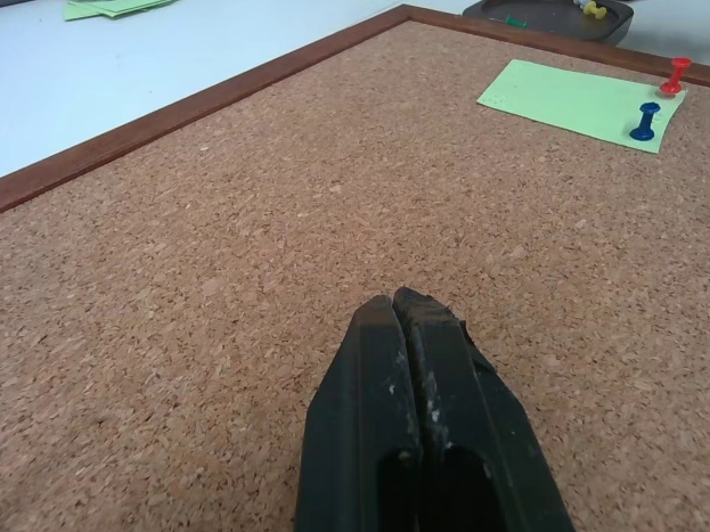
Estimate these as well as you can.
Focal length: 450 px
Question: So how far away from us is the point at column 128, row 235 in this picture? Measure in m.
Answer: 0.138m

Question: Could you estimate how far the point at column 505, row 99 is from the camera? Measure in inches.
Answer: 7.5in

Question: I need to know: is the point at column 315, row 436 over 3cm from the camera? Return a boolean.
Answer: true

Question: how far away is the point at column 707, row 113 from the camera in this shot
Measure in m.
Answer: 0.179m

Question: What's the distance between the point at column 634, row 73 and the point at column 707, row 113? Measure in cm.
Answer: 4.2cm

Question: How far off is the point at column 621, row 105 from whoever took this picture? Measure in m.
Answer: 0.185m

